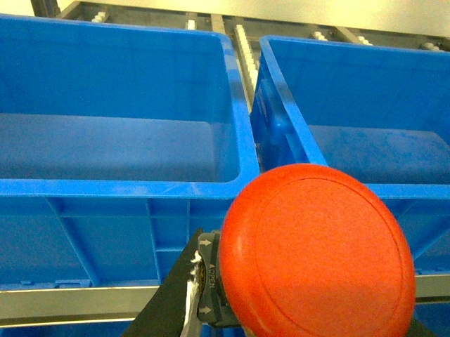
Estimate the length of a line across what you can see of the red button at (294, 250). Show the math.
True size: about 4.1 cm
Edges: (219, 250), (410, 250)
Apparent size = 410 - 219 = 191 px
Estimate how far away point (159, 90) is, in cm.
46.4
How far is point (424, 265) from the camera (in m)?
0.336
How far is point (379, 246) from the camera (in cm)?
6.1
